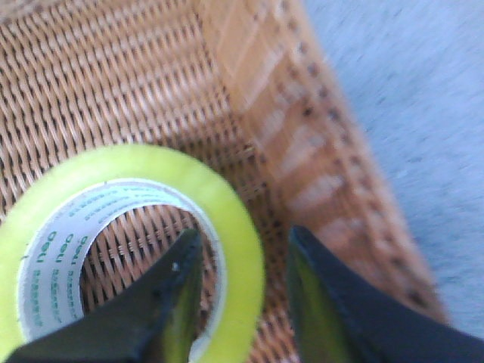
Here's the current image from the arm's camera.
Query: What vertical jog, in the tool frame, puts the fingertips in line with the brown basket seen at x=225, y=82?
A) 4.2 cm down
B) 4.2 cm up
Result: B
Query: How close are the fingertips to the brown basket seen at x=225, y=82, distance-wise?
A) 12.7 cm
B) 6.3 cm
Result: A
